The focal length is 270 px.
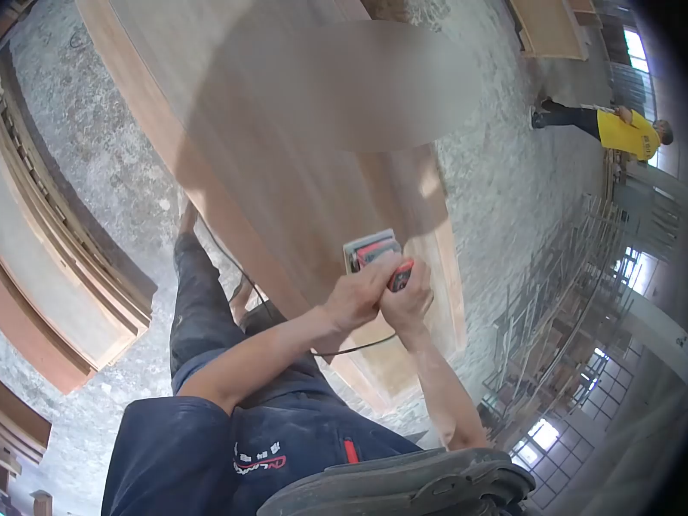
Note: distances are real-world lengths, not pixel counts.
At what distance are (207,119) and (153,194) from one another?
76.4cm

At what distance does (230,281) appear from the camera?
1.134 m

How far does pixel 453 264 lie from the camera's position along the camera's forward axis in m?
0.716

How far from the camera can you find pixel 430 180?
0.559 m

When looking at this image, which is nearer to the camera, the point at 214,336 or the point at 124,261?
the point at 214,336

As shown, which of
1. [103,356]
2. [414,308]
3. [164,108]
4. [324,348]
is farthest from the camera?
[103,356]

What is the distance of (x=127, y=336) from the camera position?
31.40 inches

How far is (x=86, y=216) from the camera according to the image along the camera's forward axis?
69.5cm

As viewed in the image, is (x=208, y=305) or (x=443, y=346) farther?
(x=443, y=346)

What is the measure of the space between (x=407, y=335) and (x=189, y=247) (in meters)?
0.624

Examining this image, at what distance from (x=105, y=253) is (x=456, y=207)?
196.0cm

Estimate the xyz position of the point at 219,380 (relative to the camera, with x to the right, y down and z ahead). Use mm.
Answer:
(-151, 152, 276)

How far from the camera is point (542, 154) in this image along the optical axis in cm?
197.4

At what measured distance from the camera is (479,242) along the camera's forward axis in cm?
192.8

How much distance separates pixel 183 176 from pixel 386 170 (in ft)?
1.220

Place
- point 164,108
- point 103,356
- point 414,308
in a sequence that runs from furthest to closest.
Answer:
point 103,356, point 414,308, point 164,108

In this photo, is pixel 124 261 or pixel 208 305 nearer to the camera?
pixel 208 305

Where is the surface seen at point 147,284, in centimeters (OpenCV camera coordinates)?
(-86.3, 11.4, 93.4)

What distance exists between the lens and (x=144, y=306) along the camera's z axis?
875 mm

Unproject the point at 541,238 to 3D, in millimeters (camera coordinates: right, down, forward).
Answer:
(2510, -263, 2656)

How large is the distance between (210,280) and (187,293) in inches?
3.17

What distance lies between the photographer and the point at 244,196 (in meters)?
0.394

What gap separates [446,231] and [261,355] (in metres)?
0.528
